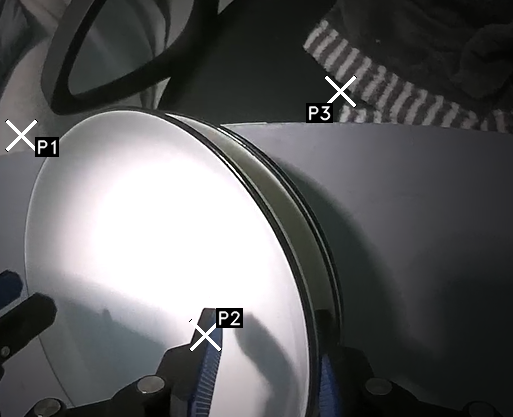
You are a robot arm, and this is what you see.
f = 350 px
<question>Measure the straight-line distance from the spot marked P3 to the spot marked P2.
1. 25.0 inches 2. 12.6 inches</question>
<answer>2</answer>
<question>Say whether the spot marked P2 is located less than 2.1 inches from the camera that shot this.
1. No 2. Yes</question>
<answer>1</answer>
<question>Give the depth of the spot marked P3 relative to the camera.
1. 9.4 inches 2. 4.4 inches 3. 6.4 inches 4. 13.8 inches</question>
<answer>4</answer>
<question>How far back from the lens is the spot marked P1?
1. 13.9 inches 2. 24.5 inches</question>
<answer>2</answer>
